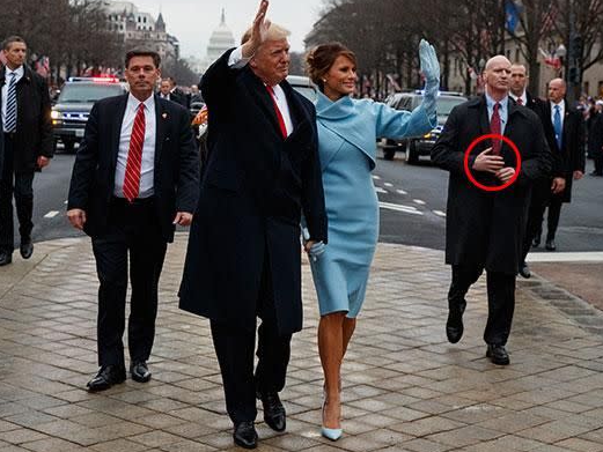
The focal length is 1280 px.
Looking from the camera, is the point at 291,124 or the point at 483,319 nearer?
the point at 291,124

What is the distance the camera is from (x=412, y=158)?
32.5m

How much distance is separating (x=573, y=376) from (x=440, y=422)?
150cm

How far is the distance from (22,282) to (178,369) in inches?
135

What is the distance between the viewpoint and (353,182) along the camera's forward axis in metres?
6.27

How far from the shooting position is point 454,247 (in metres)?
8.04

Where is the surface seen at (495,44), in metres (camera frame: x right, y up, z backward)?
(7.65, 7.15, -50.29)

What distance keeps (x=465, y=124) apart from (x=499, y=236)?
30.5 inches

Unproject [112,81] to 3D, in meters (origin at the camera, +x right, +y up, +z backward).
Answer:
(-5.28, 4.05, -35.82)

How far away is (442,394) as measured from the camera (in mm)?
6948

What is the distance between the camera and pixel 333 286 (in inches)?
241

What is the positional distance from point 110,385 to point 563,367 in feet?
9.07

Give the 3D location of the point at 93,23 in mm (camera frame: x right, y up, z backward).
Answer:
(-12404, 12060, -76210)

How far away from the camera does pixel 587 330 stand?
9.09 m

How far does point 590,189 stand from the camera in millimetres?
24518

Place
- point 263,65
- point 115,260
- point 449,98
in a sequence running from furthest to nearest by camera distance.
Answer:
1. point 449,98
2. point 115,260
3. point 263,65

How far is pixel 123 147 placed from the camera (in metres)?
6.92

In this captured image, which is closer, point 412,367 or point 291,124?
point 291,124

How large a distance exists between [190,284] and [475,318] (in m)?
3.95

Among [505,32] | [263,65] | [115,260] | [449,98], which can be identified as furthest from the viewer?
[505,32]

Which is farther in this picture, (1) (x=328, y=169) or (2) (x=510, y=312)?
(2) (x=510, y=312)

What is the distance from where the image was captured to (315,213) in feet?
19.5

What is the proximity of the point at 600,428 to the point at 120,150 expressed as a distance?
114 inches
